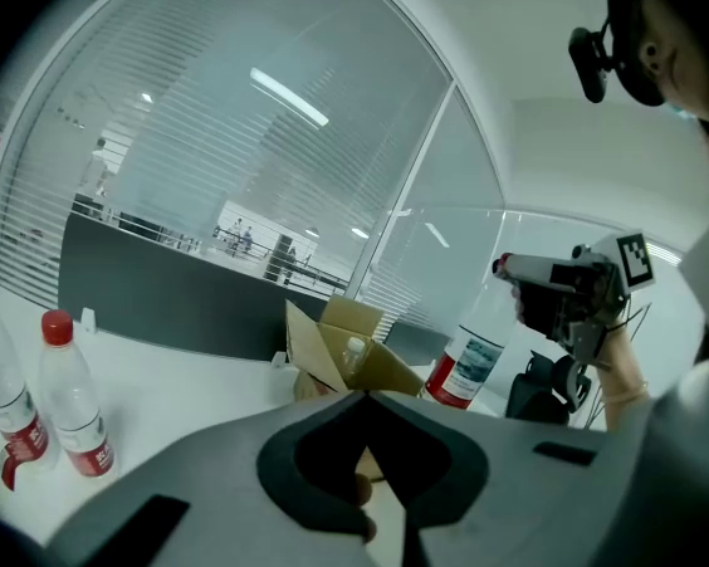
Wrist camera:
Who's closer to the camera, point column 363, row 357 or point column 527, row 338? Format: JSON
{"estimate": "point column 363, row 357"}
Is point column 435, row 132 or is point column 355, row 169 the farther one from the camera? Format: JSON
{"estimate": "point column 435, row 132"}
If you stretched a string from point column 355, row 169 straight to point column 363, row 357, how long would it be in inches? Format: JSON
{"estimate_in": 24.6}
